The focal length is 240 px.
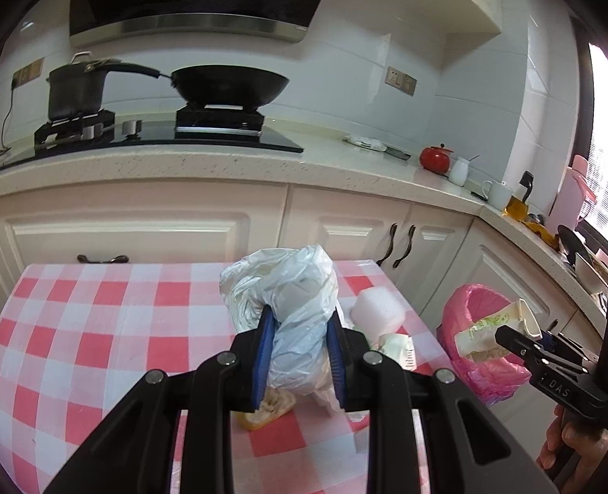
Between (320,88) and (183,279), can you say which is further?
(320,88)

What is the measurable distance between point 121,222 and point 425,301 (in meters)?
0.923

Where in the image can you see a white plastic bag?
(290, 301)

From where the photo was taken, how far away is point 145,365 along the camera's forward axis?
224 millimetres

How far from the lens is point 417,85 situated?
0.882m

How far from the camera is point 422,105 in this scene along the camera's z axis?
3.119 feet

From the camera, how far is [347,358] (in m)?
0.078

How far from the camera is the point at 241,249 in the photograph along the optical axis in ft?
1.482

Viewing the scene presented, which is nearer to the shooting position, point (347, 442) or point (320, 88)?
point (347, 442)

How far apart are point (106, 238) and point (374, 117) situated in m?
1.064

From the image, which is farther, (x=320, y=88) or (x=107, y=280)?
(x=320, y=88)

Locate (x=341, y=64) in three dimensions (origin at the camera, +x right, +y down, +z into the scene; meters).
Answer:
(0.152, -0.736, 0.769)

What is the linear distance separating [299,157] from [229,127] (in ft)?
0.767

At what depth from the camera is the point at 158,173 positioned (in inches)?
11.77

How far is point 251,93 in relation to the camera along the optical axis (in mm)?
467

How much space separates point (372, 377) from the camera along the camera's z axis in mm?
70

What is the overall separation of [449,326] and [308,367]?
0.373 metres

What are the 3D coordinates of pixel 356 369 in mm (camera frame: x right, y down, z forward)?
(18, 41, 74)

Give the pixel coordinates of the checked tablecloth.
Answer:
(85, 349)
